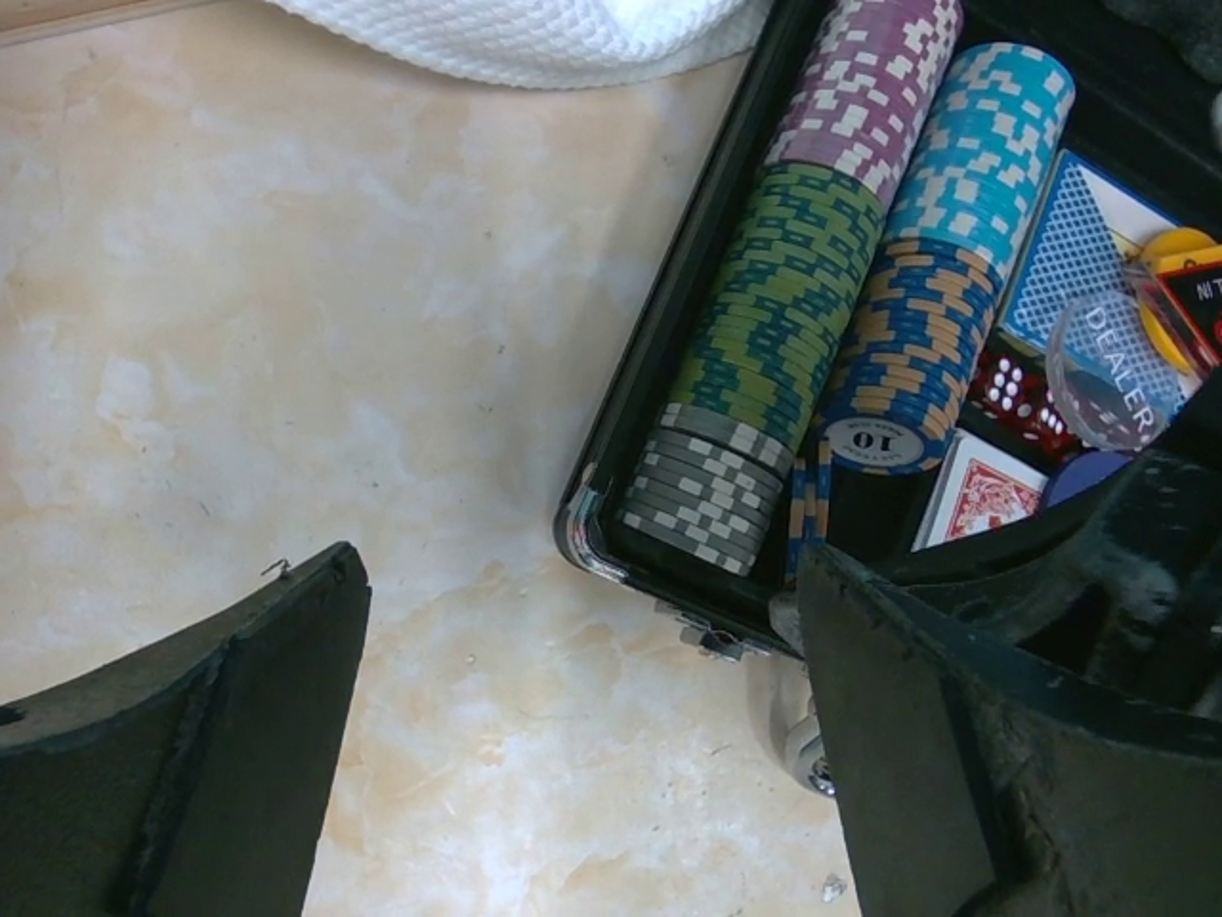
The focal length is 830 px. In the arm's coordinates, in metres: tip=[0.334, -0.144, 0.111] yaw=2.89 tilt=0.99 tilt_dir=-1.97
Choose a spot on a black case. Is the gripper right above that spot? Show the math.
Black case: at (1138, 119)
Where the gripper would land: (508, 557)
Gap right in the image ≈ 0.189 m
Gap up in the image ≈ 0.137 m
Image right, in the arm's axes = (cos(yaw), sin(yaw)) = (cos(2.89), sin(2.89)) = (-0.969, 0.249)
Image up, in the arm's axes = (-sin(yaw), cos(yaw)) = (-0.249, -0.969)
Move = gap right × image right + gap up × image up = 0.189 × (-0.969, 0.249) + 0.137 × (-0.249, -0.969) = (-0.217, -0.086) m
Target = tip + move = (0.334, -0.144) + (-0.217, -0.086) = (0.117, -0.230) m
Length of the move = √((-0.217)² + (-0.086)²) = 0.233 m
Lined up (within 0.02 m)? 0.233 ≥ 0.02, so no
